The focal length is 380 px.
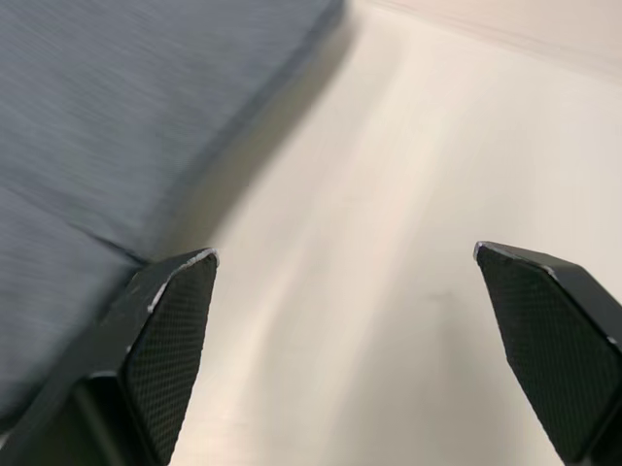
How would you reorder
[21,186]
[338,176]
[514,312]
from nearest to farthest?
[514,312] < [21,186] < [338,176]

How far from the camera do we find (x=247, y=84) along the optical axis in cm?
17.7

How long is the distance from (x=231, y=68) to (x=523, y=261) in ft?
0.505

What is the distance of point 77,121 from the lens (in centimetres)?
15.4

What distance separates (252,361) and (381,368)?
0.052 m

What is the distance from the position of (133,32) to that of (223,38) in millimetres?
41

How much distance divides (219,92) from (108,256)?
87 millimetres

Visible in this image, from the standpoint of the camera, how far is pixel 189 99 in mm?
168

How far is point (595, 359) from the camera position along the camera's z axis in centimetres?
6.0

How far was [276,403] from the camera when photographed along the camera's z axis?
0.148m

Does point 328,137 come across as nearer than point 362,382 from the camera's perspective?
No

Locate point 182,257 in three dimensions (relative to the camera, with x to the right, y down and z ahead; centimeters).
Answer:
(-2.9, 0.6, 8.6)

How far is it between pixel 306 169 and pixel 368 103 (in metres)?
0.064

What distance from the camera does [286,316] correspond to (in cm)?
16.6

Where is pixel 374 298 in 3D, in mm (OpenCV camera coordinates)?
(28, 31, 171)

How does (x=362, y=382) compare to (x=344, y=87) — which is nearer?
(x=362, y=382)

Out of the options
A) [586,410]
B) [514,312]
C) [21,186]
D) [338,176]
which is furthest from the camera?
[338,176]

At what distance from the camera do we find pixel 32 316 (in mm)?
126

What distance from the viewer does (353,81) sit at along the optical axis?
0.780ft

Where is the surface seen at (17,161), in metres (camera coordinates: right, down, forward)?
(-0.112, -0.026, 0.144)

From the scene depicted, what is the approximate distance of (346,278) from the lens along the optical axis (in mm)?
176

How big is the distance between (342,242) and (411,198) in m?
0.046
